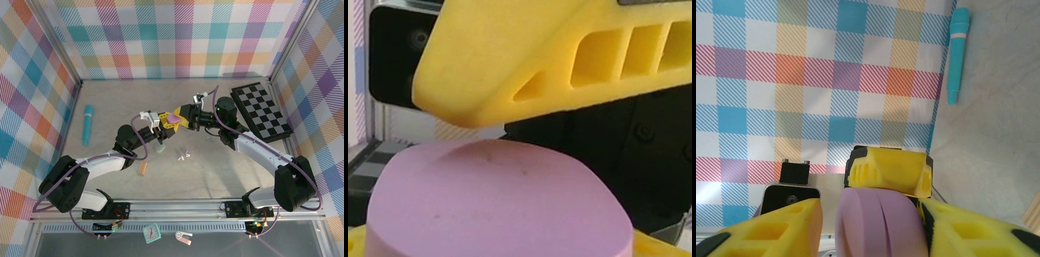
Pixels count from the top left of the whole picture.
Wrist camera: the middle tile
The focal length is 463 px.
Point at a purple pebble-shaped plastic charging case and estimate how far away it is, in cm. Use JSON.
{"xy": [495, 234], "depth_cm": 6.1}
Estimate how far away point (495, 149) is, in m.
0.09
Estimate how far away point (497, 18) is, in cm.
7.8
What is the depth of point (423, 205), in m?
0.06
